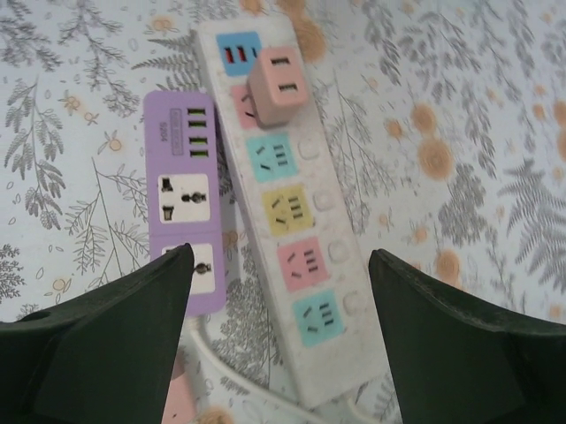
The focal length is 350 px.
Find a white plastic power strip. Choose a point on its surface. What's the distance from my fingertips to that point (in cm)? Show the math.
Where the fingertips would meet: at (280, 255), depth ≈ 14.9 cm
White plastic power strip: at (307, 256), depth ≈ 26.2 cm
Ahead = object depth - fingertip depth = 26.2 - 14.9 = 11.3 cm
Right of the fingertips ≈ 1.9 cm
Down from the fingertips ≈ 1.5 cm
Total distance = √(ahead² + right² + down²) = √(11.3² + 1.9² + 1.5²) = 11.6 cm
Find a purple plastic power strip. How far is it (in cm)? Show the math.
Location: (179, 118)
Opposite edges: (149, 205), (219, 201)
Span in pixels = √((219 - 149)² + (205 - 201)²) = 70 px
True span ≈ 4.7 cm
Distance = focal length · true span / span in pixels = 350 · 4.7 / 70 = 23.5 cm
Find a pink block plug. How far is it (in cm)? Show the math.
Location: (276, 81)
Opposite edges: (268, 48), (286, 121)
Span in pixels = √((286 - 268)² + (121 - 48)²) = 75 px
True span ≈ 5.0 cm
Distance = focal length · true span / span in pixels = 350 · 5.0 / 75 = 23.3 cm
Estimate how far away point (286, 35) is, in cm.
28.0
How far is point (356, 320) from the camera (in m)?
0.27
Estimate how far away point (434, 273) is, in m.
0.33
